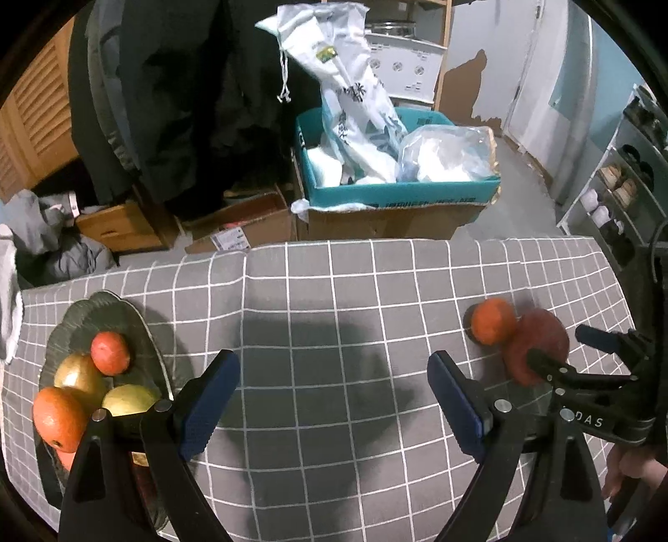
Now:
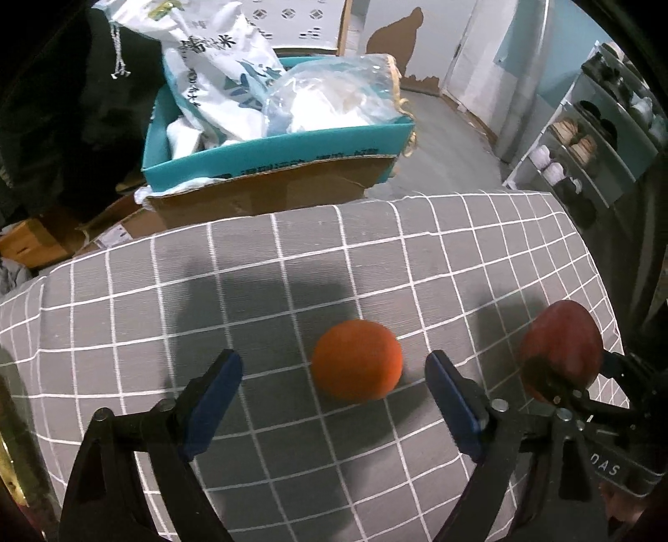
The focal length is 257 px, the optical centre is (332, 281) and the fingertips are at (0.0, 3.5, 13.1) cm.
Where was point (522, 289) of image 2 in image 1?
[570, 303]
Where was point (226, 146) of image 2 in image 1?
[378, 183]
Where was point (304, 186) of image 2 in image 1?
[423, 220]
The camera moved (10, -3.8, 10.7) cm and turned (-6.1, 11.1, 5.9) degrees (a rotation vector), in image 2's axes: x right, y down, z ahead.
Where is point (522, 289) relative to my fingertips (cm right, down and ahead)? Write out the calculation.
Match in image 1: (570, 303)
Lens distortion: too large to triangulate
Estimated depth ~ 19.5 cm
Right of the camera ~ 18.1 cm
Down from the camera ~ 0.7 cm
Offset = (right, down, depth) - fingertips = (18.1, 0.7, 19.5) - (0.0, 3.5, 13.1) = (18.1, -2.8, 6.4) cm
Would closing now pinch that exact spot? no
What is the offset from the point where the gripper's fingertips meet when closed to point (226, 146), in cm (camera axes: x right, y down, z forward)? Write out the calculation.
Match in image 1: (378, 183)
Lens distortion: too large to triangulate
Estimated depth ~ 22.3 cm
Right of the camera ~ -10.9 cm
Down from the camera ~ -14.1 cm
Offset = (right, down, depth) - fingertips = (-10.9, -14.1, 22.3) - (0.0, 3.5, 13.1) = (-10.9, -17.6, 9.2) cm
Would closing now pinch that exact spot? no
